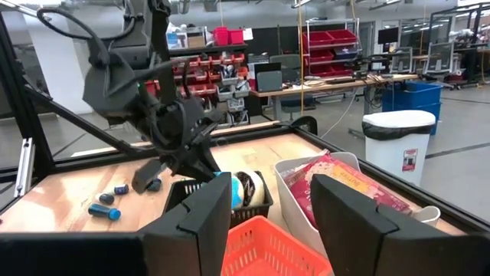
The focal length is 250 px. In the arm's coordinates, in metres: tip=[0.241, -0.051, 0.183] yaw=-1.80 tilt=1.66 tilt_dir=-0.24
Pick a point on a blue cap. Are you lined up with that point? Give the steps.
Blue cap: pixel (115, 213)
Where the gripper would land if it went straight down: below the picture
Error right in the picture: about -0.250 m
Error up in the picture: about 0.269 m
Picture right, in the arm's axes = (cos(yaw), sin(yaw)) = (cos(-1.80), sin(-1.80)) = (-0.227, -0.974)
Picture up, in the arm's axes = (-sin(yaw), cos(yaw)) = (0.974, -0.227)
Move = error right * picture right + error up * picture up = -0.250 * (-0.227, -0.974) + 0.269 * (0.974, -0.227) = (0.319, 0.182) m
New position = tip + move = (0.241, -0.051) + (0.319, 0.182) = (0.560, 0.131) m
Length of the move = sqrt(0.319^2 + 0.182^2) = 0.367 m
Lined up (within 0.02 m)? 0.367 >= 0.02, so no
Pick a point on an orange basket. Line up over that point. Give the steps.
Orange basket: pixel (266, 253)
Where the gripper would land if it went straight down: below the picture
Error right in the picture: about -0.004 m
Error up in the picture: about 0.148 m
Picture right, in the arm's axes = (cos(yaw), sin(yaw)) = (cos(-1.80), sin(-1.80)) = (-0.227, -0.974)
Picture up, in the arm's axes = (-sin(yaw), cos(yaw)) = (0.974, -0.227)
Move = error right * picture right + error up * picture up = -0.004 * (-0.227, -0.974) + 0.148 * (0.974, -0.227) = (0.145, -0.030) m
New position = tip + move = (0.241, -0.051) + (0.145, -0.030) = (0.386, -0.081) m
Length of the move = sqrt(0.145^2 + (-0.030)^2) = 0.148 m
Lined up before moving (within 0.02 m)? 0.148 >= 0.02, so no
